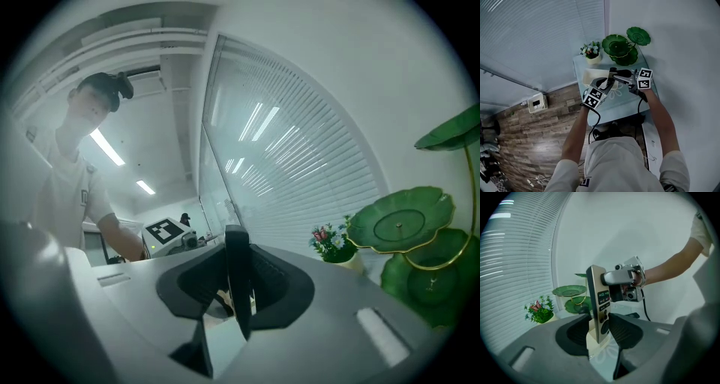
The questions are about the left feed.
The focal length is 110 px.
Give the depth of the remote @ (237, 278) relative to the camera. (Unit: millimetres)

That's 94 millimetres.

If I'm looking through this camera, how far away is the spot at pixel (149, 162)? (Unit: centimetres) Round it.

About 290 centimetres from the camera.

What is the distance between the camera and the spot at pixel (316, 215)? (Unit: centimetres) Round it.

It's roughly 40 centimetres from the lens.

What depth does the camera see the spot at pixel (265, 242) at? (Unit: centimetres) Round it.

82 centimetres from the camera.

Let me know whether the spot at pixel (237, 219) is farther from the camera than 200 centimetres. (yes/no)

No

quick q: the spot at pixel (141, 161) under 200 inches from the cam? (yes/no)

Yes

